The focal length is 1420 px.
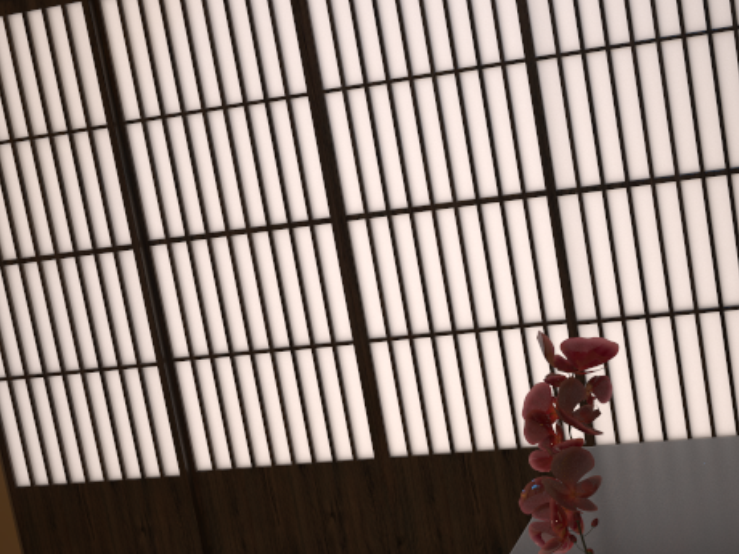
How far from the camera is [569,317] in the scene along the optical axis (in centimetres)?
405

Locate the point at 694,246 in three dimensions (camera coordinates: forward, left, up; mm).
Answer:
(5620, -1301, 122)

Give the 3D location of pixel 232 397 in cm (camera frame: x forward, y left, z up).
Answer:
(686, 65, -57)

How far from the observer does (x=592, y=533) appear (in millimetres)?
2007

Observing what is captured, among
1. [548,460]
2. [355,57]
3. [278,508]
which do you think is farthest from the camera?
[355,57]

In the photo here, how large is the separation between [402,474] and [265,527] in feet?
1.68

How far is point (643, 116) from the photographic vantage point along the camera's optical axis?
3.85m

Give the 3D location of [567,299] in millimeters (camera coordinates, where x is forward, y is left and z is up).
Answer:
(4038, -567, -64)

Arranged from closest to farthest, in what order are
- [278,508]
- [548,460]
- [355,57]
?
[548,460]
[278,508]
[355,57]

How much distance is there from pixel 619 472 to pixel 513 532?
2.10m

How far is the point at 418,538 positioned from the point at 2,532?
146 centimetres

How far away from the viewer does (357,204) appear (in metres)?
6.40

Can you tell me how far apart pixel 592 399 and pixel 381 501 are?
116 inches

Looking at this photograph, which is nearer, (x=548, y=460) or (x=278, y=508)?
(x=548, y=460)

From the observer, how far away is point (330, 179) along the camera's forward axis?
4242mm

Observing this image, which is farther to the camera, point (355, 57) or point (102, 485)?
point (355, 57)

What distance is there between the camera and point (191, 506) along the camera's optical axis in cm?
462

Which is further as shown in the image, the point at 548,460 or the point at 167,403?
the point at 167,403

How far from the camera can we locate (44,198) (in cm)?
455

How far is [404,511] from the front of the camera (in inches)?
173

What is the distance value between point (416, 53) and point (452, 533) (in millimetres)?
2516

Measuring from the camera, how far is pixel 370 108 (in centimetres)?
415

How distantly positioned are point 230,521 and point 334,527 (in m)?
0.36
